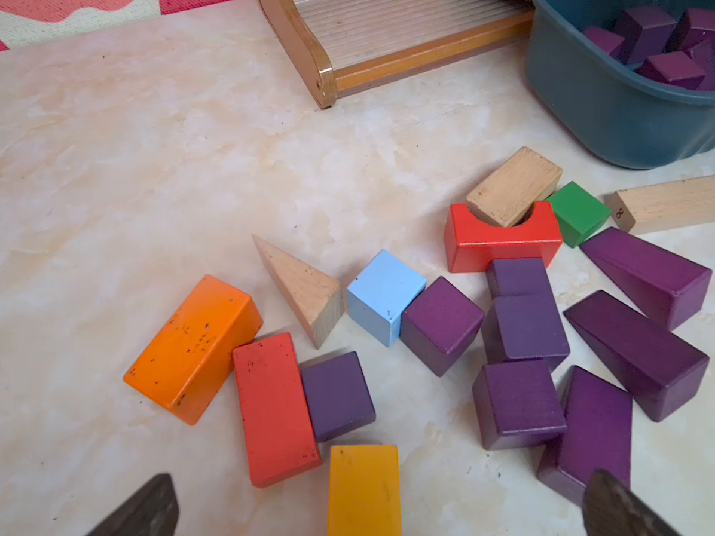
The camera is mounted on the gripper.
- Does the long purple brick at column 654, row 363 stay within the width that fits between gripper fingers opened to 5.6 centimeters? Yes or no?
- yes
- Moving the long purple brick at column 654, row 363 toward the purple cube at column 595, row 445: up or down, as seen in the picture?
- down
- left or right: which way should the purple cube at column 595, row 445 move to be centred horizontally in the shot?
- left
